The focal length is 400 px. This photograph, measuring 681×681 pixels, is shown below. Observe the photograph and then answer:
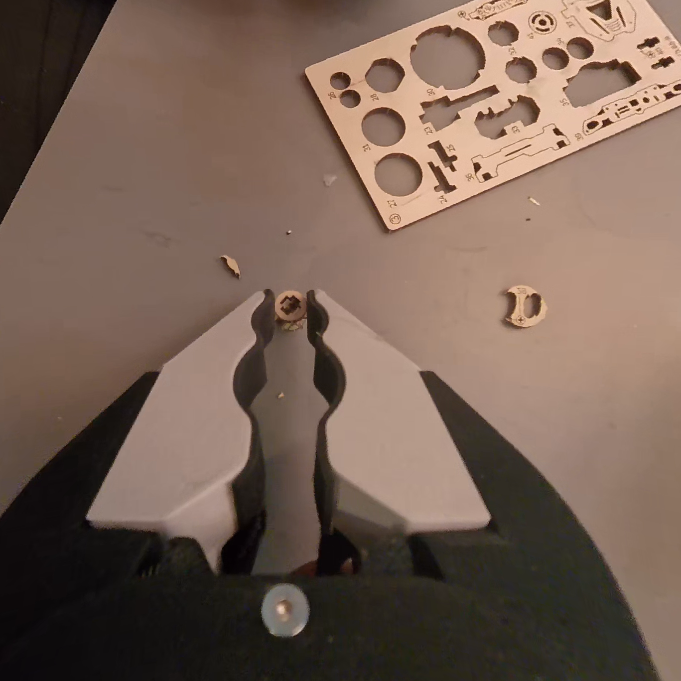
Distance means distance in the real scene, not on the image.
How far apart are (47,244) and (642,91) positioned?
0.918 ft

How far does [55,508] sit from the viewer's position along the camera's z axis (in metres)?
0.059

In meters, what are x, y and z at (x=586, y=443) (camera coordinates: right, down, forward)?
(0.095, 0.040, 0.177)

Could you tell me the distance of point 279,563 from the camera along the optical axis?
154 mm

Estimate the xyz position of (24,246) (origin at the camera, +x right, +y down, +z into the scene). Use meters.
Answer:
(-0.141, -0.042, 0.159)

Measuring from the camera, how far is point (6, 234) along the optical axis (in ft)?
0.519

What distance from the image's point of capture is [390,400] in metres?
0.089

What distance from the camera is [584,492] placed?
0.173 metres

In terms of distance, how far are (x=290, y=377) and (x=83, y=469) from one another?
4.05 inches

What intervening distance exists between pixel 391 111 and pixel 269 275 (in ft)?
0.317

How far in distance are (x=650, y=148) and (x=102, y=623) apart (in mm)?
260

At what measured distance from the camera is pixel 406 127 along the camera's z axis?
0.187m

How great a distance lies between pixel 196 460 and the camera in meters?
0.070

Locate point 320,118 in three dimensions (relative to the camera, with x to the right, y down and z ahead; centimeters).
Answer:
(-1.2, -10.5, 18.6)

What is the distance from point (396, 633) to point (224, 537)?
0.120 feet

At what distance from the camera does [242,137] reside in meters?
0.180

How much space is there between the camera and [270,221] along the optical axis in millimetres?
175
